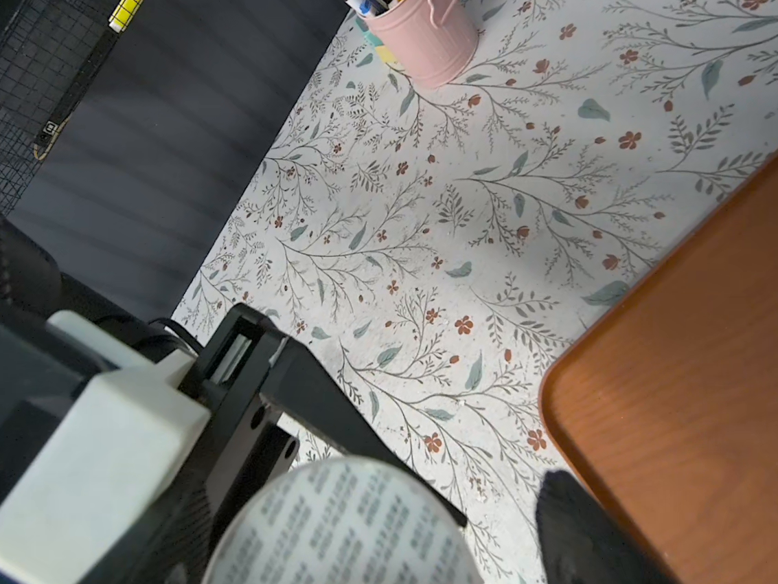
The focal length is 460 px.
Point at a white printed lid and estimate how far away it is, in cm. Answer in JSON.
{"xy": [342, 571], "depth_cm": 8.5}
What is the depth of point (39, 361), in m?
0.082
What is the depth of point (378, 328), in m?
0.473
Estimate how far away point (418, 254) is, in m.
0.477
